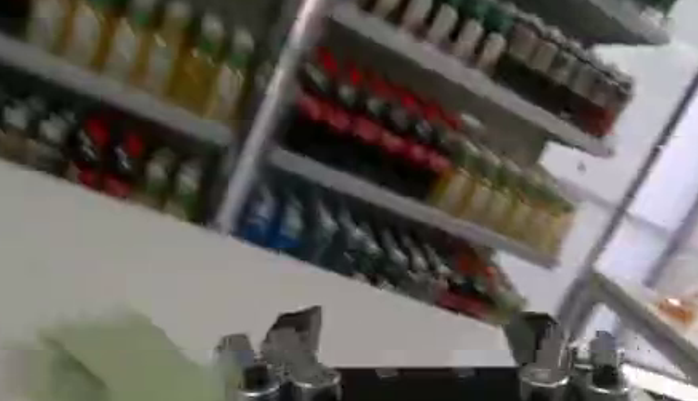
[request] How far is pixel 539,87 from me, looking through this camera (feet)?
[reply] around 5 ft
[request] Tell me the distance from the viewpoint to pixel 261,18. Answer in feet.
[reply] around 5 ft
[request] Quick one: depth of pixel 662,254 (feet)?
[reply] around 8 ft
[request] In terms of distance from the camera, does pixel 579,0 exceed pixel 125,213?
[reply] yes
[request] Let me know the depth of pixel 468,189. Answer in feet.
[reply] around 5 ft
